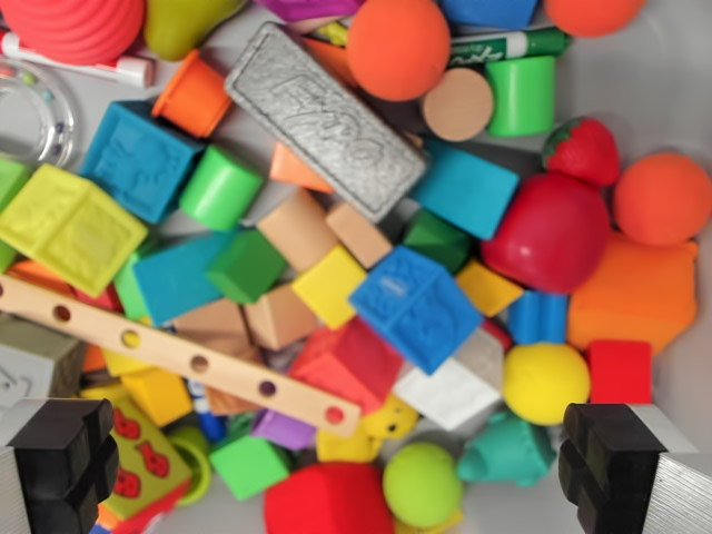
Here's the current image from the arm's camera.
Q1. Am I right that the blue cube is wider than 6 cm? Yes or no?
A1. Yes.

Q2. Quick check: how far is the red block @ column 328, row 501 from the blue cube @ column 414, row 308? Reply in plain English.
A2. The direct distance between the red block and the blue cube works out to 17.0 cm.

Q3. Please compute the straight-line distance between the green ball @ column 423, row 484 and the bin @ column 668, row 78. Reply in plain English.
A3. The vector from the green ball to the bin has a length of 33.2 cm.

Q4. I want to know how far the red block is from the camera. Reply in plain English.
A4. In this image, the depth of the red block is roughly 41.0 cm.

